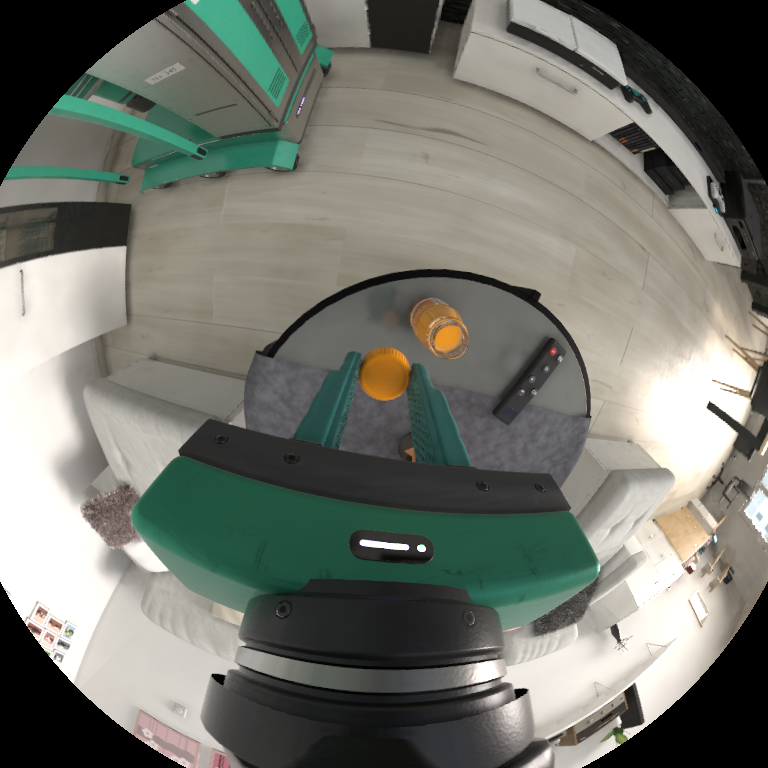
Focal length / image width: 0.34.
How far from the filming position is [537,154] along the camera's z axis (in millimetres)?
548

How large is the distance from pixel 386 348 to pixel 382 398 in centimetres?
3.9

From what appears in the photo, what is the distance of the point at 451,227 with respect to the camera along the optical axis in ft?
2.298

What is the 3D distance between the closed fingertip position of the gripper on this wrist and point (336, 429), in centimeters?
10.8

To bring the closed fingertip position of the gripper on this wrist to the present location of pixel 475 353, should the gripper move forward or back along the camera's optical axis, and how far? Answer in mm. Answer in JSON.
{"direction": "forward", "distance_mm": 181}

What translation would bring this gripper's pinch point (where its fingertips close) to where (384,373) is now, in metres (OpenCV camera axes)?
(0.000, 0.002, -0.012)

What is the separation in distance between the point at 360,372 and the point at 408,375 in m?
0.036

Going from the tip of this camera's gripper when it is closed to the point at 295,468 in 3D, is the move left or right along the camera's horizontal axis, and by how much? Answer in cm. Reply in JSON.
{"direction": "left", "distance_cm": 2.5}

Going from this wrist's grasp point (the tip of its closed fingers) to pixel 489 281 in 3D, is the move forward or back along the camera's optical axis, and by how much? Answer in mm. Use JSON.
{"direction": "forward", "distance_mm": 133}

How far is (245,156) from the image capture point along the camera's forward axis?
18.74 inches

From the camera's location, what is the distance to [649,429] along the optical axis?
1.027m

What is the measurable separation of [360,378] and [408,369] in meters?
0.037

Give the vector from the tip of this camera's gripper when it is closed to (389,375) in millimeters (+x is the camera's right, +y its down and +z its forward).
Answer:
(4, 4, -12)

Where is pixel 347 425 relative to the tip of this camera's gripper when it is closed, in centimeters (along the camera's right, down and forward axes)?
(-6.4, 8.2, 23.8)

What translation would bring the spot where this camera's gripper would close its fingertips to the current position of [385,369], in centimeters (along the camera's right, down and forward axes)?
(0.1, -0.1, -1.4)

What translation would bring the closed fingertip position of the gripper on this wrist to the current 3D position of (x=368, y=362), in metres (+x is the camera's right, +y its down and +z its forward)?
(-0.012, -0.006, -0.016)

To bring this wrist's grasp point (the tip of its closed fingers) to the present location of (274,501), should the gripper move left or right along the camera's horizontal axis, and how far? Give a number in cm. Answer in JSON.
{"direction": "left", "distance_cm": 2.7}

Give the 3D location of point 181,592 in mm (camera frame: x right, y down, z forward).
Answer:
(-1073, 1105, 752)

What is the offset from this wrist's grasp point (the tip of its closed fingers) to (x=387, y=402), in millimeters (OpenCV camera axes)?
(5, 40, 218)

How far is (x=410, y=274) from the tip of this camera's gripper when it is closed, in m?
0.200
